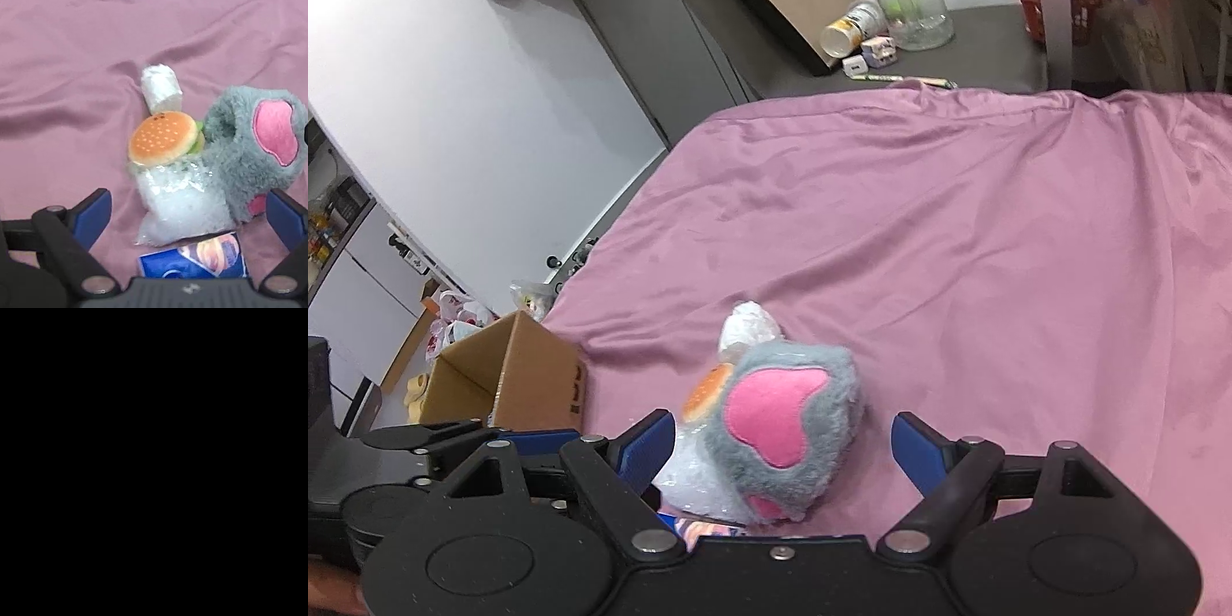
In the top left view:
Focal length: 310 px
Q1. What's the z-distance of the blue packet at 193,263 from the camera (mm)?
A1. It's roughly 197 millimeters from the lens.

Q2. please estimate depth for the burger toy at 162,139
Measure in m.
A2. 0.227 meters, roughly.

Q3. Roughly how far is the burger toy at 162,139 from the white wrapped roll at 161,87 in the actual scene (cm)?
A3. Estimated: 5.3 centimeters.

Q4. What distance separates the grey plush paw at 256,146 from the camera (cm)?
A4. Around 19.8 centimeters.

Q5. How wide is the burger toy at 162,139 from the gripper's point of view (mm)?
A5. About 58 millimeters.

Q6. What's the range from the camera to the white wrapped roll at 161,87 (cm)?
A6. I'd say 26.0 centimeters.

